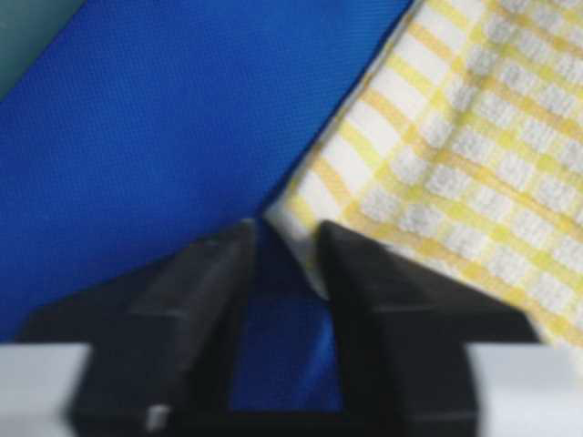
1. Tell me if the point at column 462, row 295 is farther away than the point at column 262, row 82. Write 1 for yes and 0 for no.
0
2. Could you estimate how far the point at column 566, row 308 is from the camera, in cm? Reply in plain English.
The point at column 566, row 308 lies at roughly 15.5 cm from the camera.
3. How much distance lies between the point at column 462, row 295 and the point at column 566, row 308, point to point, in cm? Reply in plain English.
Going straight from the point at column 462, row 295 to the point at column 566, row 308 covers 7.3 cm.
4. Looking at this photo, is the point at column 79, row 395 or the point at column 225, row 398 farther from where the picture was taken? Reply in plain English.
In this photo, of the point at column 79, row 395 and the point at column 225, row 398, the more distant one is the point at column 225, row 398.
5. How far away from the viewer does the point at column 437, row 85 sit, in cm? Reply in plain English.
Relative to the camera, the point at column 437, row 85 sits at a depth of 17.5 cm.
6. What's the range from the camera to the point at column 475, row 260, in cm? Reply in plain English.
The distance from the camera to the point at column 475, row 260 is 15.8 cm.
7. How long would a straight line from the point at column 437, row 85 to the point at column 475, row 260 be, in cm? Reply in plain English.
The point at column 437, row 85 and the point at column 475, row 260 are 5.5 cm apart.
